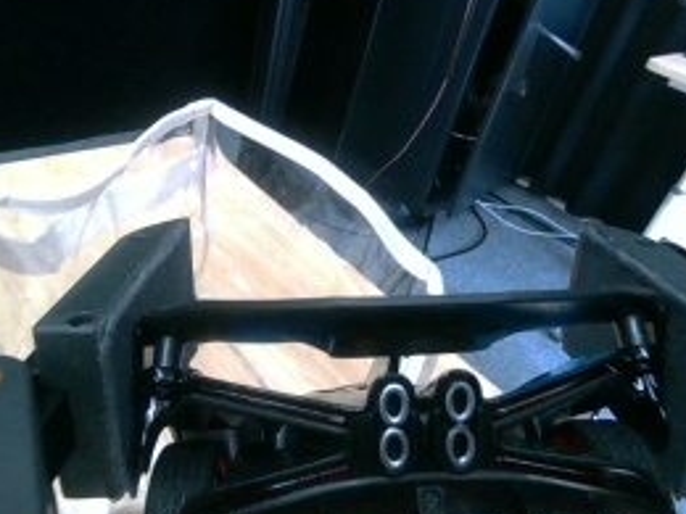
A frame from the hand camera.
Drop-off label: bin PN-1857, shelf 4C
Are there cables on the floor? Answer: Yes, some cables lie on the floor in the background.
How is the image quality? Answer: Soft and low-resolution, with bright highlights
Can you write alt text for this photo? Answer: A black, vehicle-like structure with a wide bar and four silver-rimmed rings sits in front of a clear, white-edged barrier on a wooden surface.
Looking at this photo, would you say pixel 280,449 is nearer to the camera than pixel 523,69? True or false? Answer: True.
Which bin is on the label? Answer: PN-1857
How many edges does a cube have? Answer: 12 edges
